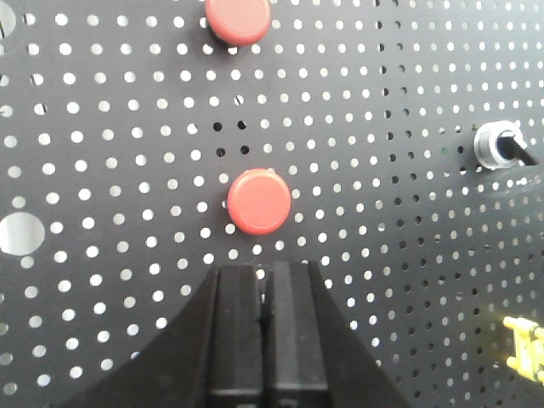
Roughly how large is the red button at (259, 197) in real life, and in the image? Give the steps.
True span: about 3.9 cm
Opposite edges: (259, 168), (259, 235)
Apparent span = 235 - 168 = 67 px
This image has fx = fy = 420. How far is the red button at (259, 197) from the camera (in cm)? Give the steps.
Depth = focal length * true span / apparent span = 420 * 3.9 / 67 = 24.4 cm
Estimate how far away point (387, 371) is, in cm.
30.4
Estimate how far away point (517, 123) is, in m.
0.353
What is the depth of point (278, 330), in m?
0.084
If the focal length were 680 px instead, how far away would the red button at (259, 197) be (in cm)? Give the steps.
Depth = focal length * true span / apparent span = 680 * 3.9 / 67 = 39.6 cm
